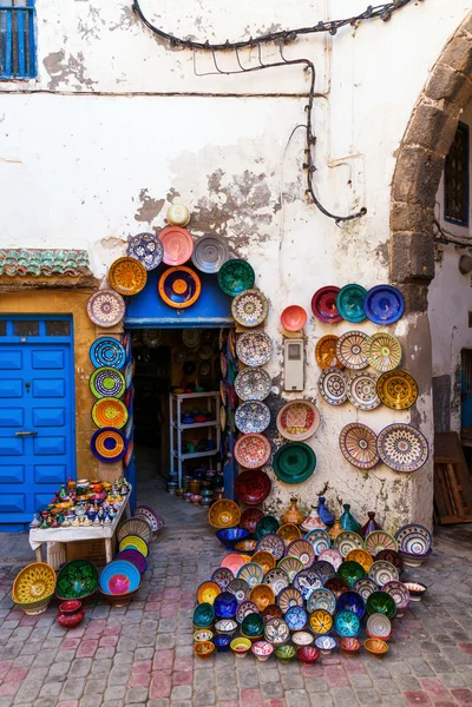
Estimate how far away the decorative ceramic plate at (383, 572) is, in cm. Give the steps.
Opposite edges: (368, 573), (398, 573)
Actual size ~ 25.6 cm
Size in the image = 398 - 368 = 30 px
Focal length ~ 530 px
Depth = focal length * actual size / size in the image = 530 * 25.6 / 30 = 452.3 cm
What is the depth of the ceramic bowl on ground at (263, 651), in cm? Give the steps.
Opposite edges: (251, 650), (273, 650)
Actual size ~ 15.8 cm
Size in the image = 273 - 251 = 22 px
Depth = focal length * actual size / size in the image = 530 * 15.8 / 22 = 380.6 cm
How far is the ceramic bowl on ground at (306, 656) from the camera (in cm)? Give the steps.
Opposite edges: (296, 655), (319, 655)
Actual size ~ 15.6 cm
Size in the image = 319 - 296 = 23 px
Depth = focal length * actual size / size in the image = 530 * 15.6 / 23 = 359.5 cm
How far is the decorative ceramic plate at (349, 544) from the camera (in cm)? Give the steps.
Opposite edges: (334, 548), (359, 535)
Actual size ~ 26.2 cm
Size in the image = sqrt((359 - 334)**2 + (548 - 535)**2) = 28 px
Depth = focal length * actual size / size in the image = 530 * 26.2 / 28 = 495.9 cm
